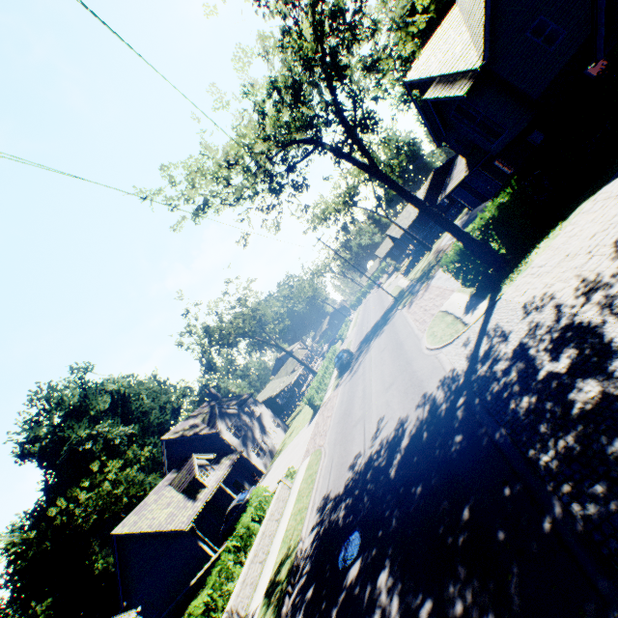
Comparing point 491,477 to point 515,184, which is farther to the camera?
point 515,184

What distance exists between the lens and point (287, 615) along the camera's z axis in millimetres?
9766

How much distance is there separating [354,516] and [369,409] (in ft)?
23.0

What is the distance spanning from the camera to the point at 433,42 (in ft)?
68.7

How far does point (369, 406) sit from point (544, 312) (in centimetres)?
1059

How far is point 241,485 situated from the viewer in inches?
1252

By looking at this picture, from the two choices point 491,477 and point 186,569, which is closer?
point 491,477

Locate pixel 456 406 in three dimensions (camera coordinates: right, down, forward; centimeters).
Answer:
(457, 301, 959)

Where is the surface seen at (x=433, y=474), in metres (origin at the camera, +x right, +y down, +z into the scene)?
(3.32, 4.43, 8.27)

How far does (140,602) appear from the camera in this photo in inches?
1022

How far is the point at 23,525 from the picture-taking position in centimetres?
4247

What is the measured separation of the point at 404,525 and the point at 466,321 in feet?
28.4

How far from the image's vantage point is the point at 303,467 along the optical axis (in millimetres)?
20219

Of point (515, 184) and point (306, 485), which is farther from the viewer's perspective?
point (306, 485)

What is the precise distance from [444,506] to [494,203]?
1306 cm

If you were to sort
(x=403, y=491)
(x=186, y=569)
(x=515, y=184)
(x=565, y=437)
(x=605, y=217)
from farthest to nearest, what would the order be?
(x=186, y=569) > (x=515, y=184) > (x=605, y=217) > (x=403, y=491) > (x=565, y=437)

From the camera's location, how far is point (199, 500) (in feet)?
86.6

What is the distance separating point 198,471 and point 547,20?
3938 centimetres

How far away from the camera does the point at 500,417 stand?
748 centimetres

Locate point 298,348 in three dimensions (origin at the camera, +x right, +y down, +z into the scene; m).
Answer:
(-2.30, 8.86, 70.00)

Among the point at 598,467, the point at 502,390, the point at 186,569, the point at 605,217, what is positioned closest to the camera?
the point at 598,467

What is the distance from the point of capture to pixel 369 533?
8.95m

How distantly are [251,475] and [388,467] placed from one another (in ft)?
88.9
